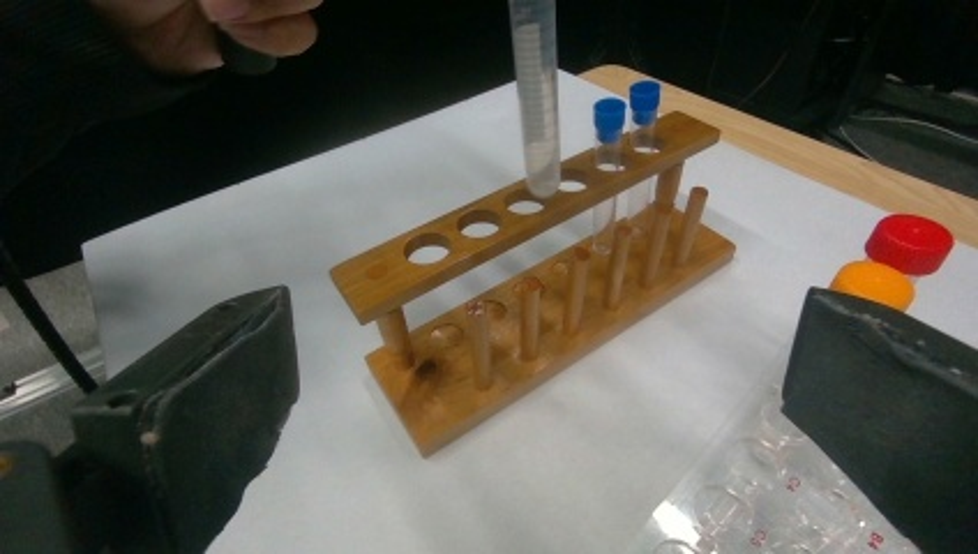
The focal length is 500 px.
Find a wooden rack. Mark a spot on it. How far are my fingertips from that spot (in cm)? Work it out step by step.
Where the fingertips would meet: pixel (527, 305), depth ≈ 11.2 cm
Wooden rack: pixel (453, 368), depth ≈ 27.4 cm
Forward = object depth − fingertip depth = 27.4 − 11.2 = 16.2 cm
Right of the fingertips ≈ -2.8 cm
Down from the fingertips ≈ 4.4 cm
Straight-line distance = √(forward² + right² + down²) = √(16.2² + (-2.8)² + 4.4²) = 17.0 cm
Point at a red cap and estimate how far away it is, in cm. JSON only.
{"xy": [912, 241], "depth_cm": 16.1}
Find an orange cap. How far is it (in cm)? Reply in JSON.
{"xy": [868, 280], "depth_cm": 15.8}
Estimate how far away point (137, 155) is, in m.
0.833
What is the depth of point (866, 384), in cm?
7.1
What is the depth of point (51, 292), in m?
1.353
